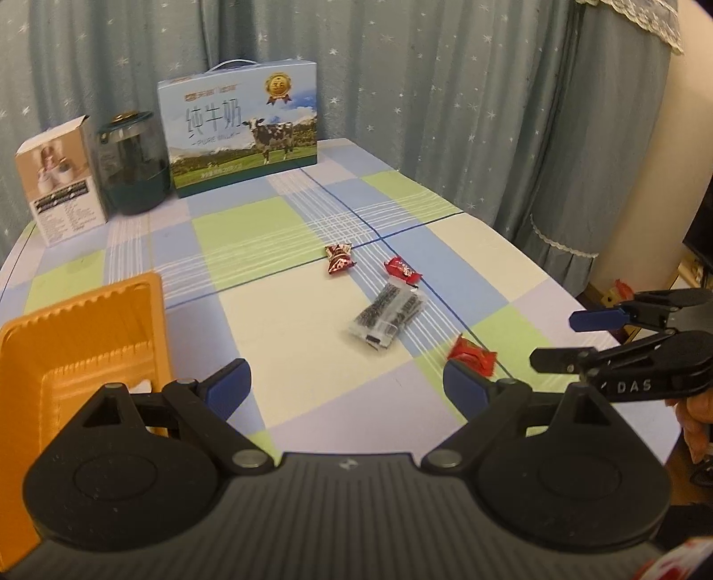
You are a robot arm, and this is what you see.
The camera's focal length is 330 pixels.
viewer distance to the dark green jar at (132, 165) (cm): 42.8
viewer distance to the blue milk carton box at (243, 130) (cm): 50.6
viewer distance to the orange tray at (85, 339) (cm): 25.8
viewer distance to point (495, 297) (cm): 36.5
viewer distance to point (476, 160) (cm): 109.3
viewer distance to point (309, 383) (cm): 28.0
